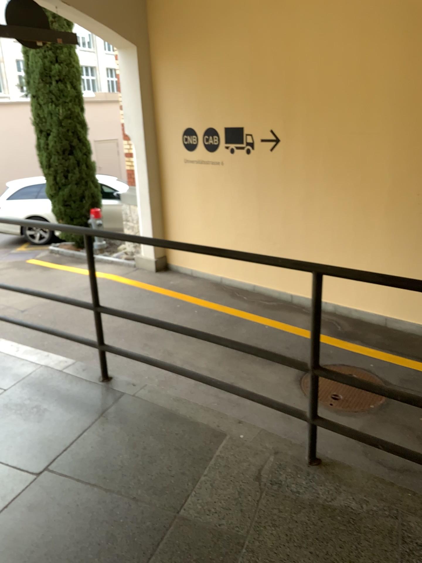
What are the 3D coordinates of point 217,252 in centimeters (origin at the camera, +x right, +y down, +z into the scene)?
(4, -11, 224)

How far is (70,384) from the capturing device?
2.81 meters

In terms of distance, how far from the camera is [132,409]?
2.54m

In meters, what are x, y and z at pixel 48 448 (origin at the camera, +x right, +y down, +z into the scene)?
(-0.78, 0.83, 2.27)

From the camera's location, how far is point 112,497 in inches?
77.4

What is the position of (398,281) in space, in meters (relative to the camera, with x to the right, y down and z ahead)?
(0.69, 0.02, 1.72)

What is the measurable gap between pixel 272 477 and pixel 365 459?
4.74ft

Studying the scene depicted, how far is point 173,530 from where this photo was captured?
1.80 meters

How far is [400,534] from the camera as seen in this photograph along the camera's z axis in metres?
1.76

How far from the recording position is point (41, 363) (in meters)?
3.08

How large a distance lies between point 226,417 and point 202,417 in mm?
127

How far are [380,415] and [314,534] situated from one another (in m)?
2.33

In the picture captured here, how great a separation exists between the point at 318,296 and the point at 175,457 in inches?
39.9

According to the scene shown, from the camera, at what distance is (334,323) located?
4.91 metres

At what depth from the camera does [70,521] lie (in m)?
1.86

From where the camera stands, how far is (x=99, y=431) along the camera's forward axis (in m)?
2.38

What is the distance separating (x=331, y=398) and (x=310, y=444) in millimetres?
2046
